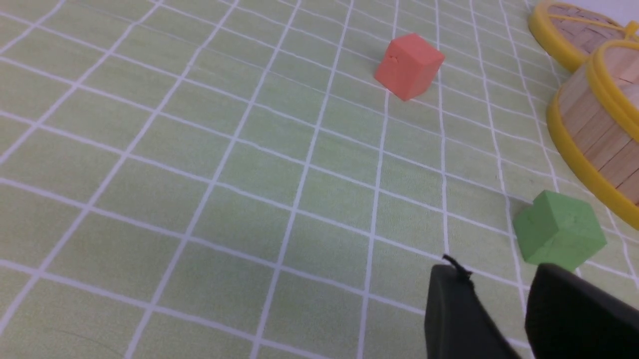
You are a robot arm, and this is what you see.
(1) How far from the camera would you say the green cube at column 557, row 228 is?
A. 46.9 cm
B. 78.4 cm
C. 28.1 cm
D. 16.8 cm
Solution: C
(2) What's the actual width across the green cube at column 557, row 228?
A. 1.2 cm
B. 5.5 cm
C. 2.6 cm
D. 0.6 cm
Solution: B
